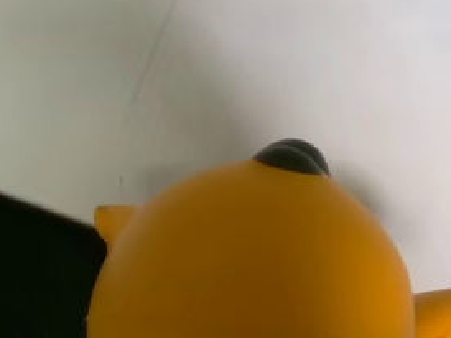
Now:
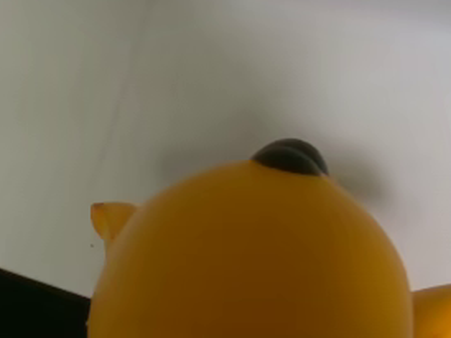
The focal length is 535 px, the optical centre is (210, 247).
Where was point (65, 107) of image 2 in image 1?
[98, 41]
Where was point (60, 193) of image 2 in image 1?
[88, 126]
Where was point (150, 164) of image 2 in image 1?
[186, 101]
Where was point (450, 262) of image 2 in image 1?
out of view
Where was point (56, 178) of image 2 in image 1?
[85, 111]
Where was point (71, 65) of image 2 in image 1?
out of view
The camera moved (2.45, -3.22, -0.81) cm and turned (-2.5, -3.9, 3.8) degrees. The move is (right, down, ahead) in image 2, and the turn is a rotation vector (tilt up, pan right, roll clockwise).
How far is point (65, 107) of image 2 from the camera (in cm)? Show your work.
Same point in image 1: (98, 41)
Lens distortion: small
With the camera's turn undone = (98, 41) rotated by (2.5, 3.9, -3.8) degrees = (120, 23)
Disparity in y = 23 − 107 = -84 px
Pixels from centre = 23 − 247 = -224 px
Depth = (focal length × move down − pixels from centre × move ahead) ÷ disparity = (535 × (-3.22) − (-224) × (-0.81)) ÷ (-84) = (-1722.7 − 181.44) ÷ (-84) = -1904.14 ÷ (-84) = 22.7 cm
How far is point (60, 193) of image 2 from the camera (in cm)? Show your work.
Same point in image 1: (88, 126)
Lens distortion: small
With the camera's turn undone = (88, 126) rotated by (2.5, 3.9, -3.8) degrees = (116, 110)
Disparity in y = 110 − 193 = -83 px
Pixels from centre = 110 − 247 = -137 px
Depth = (focal length × move down − pixels from centre × move ahead) ÷ disparity = (535 × (-3.22) − (-137) × (-0.81)) ÷ (-83) = (-1722.7 − 110.97) ÷ (-83) = -1833.67 ÷ (-83) = 22.1 cm
